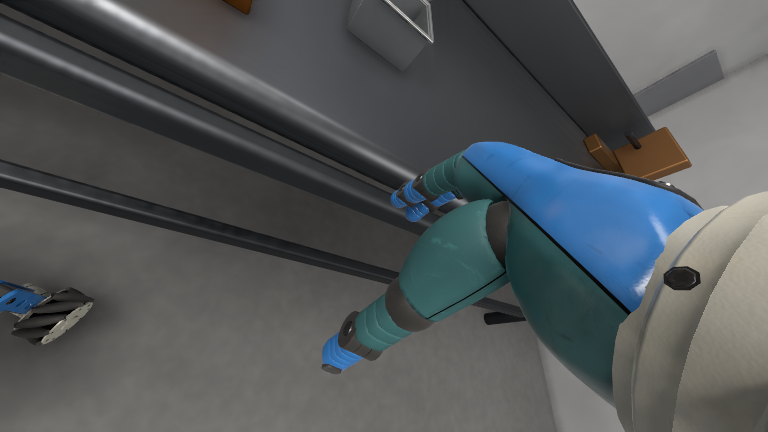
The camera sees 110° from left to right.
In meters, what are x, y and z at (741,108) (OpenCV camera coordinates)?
(1.927, -0.579, 1.461)

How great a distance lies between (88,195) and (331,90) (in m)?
0.64

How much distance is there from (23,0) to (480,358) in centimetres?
178.4

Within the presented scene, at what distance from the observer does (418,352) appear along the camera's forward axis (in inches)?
49.74

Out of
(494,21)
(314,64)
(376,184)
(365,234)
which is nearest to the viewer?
(314,64)

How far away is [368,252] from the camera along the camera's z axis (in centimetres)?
131.4

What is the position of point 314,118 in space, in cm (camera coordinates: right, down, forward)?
(-7.0, -9.8, 27.2)

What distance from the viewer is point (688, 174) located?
1.55 meters

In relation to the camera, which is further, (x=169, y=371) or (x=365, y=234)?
(x=365, y=234)

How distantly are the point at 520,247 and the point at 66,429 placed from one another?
1.04 meters

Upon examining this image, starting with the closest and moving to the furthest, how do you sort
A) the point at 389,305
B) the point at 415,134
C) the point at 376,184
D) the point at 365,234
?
the point at 389,305 → the point at 415,134 → the point at 365,234 → the point at 376,184

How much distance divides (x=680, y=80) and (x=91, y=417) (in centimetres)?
288.0

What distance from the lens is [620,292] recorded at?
48 mm

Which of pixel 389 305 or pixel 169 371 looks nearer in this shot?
pixel 389 305

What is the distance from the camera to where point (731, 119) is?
4.849ft

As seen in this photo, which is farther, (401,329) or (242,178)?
(242,178)

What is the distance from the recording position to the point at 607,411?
4.914 ft

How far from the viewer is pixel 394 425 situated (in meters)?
1.06

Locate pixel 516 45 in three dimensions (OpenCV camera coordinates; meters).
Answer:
(0.449, -0.578, 0.920)

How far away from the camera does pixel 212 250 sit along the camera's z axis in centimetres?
92.2

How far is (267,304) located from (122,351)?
372 mm

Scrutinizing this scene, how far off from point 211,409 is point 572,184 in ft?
3.42

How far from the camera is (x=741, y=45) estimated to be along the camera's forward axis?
1.42m
